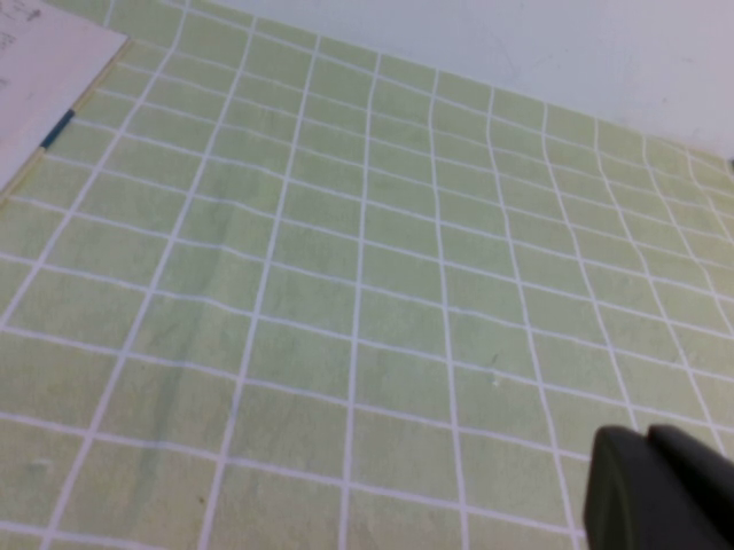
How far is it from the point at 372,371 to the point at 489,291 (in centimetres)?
10.7

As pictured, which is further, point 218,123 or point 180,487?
point 218,123

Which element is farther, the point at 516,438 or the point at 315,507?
the point at 516,438

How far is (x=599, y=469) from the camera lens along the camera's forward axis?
0.370 ft

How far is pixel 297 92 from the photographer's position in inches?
19.37

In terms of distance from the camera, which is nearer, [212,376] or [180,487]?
[180,487]

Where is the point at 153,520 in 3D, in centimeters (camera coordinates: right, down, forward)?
(-7.3, 7.9, 24.1)

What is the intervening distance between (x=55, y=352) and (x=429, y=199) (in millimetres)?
251

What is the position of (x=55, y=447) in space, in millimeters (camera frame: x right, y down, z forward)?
(-110, 56, 249)

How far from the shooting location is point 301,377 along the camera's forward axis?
0.31 meters

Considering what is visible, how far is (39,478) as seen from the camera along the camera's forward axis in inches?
9.40

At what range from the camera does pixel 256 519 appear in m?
0.25

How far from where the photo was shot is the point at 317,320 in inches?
13.22

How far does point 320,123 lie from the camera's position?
47.4cm

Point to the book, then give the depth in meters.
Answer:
(46, 59), 0.418 meters

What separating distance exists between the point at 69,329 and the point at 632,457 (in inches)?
9.61

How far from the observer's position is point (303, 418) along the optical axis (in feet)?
0.95

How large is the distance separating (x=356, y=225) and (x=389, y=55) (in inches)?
8.45
